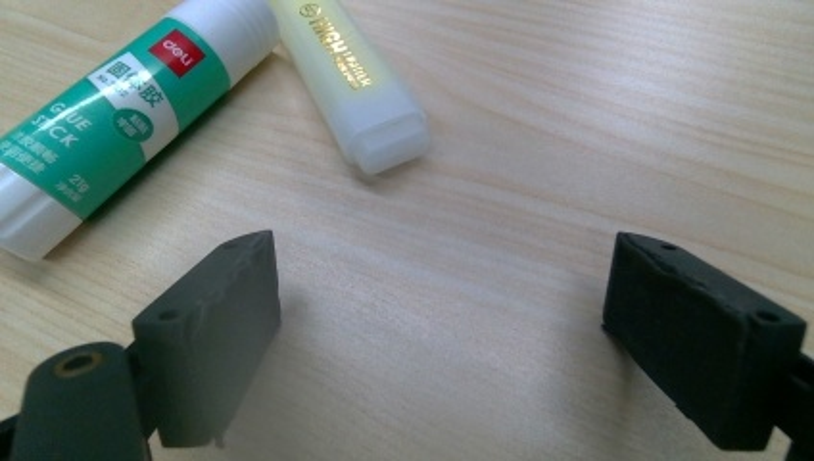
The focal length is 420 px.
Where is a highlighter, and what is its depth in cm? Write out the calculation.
Location: (356, 91)
Edge pixels: (312, 97), (381, 60)
Apparent size = √((381 − 312)² + (97 − 60)²) = 78 px
Physical size ≈ 2.4 cm
Depth = focal length × physical size / apparent size = 420 × 2.4 / 78 = 12.9 cm
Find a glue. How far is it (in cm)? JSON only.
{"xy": [116, 116], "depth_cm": 10.6}
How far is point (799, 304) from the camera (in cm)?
10.5
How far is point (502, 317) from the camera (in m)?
0.10
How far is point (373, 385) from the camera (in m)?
0.10
